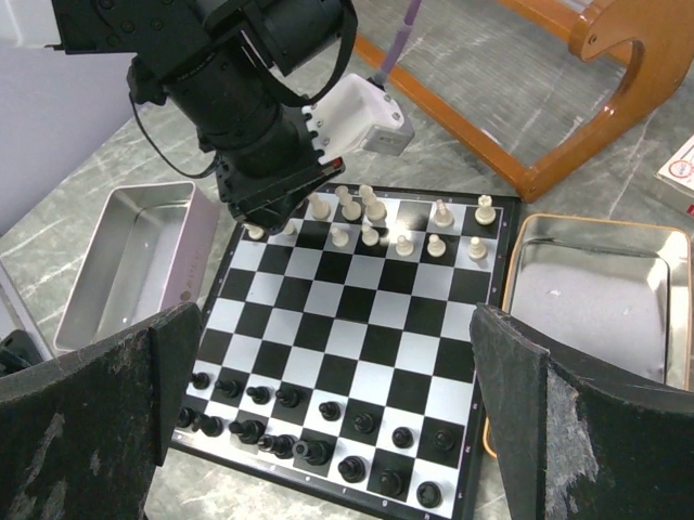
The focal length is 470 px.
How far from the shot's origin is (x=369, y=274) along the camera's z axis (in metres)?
0.431

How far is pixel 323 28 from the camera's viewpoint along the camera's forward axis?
0.937 feet

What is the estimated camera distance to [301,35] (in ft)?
0.928

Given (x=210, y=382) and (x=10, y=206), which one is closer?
(x=210, y=382)

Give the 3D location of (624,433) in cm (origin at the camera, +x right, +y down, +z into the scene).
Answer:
(3.9, 2.4, 6.5)

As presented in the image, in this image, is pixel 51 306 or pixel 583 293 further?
pixel 51 306

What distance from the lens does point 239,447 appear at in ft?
1.294

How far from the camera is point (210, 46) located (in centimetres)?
26.7

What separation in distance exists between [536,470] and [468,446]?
27.1 centimetres

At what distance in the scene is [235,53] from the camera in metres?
0.286

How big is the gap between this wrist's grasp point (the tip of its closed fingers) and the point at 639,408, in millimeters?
97

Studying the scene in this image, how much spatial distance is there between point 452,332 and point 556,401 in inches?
12.00

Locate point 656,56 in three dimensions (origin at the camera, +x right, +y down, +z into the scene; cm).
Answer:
(24.5, -16.1, 36.4)

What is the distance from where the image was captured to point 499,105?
0.491 metres

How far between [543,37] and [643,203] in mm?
230

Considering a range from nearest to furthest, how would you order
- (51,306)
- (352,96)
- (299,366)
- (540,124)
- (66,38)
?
(66,38) → (352,96) → (299,366) → (540,124) → (51,306)

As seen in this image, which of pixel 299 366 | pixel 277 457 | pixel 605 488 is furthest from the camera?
pixel 299 366

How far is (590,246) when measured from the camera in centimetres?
39.0

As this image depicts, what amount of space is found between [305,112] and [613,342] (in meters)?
0.298

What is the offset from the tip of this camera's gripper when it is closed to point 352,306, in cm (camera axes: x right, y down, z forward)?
(0.9, 2.3, 27.2)

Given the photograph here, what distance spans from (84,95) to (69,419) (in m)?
0.671

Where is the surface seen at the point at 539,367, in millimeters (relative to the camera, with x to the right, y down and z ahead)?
(39, 22, 94)

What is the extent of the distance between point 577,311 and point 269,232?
0.921 ft

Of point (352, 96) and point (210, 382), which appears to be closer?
point (352, 96)

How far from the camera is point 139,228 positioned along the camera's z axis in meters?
0.563

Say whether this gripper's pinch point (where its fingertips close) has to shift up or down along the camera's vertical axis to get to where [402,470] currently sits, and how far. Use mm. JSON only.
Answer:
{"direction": "down", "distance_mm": 140}

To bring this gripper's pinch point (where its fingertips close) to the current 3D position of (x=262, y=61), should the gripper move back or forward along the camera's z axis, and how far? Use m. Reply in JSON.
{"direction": "forward", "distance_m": 0.150}
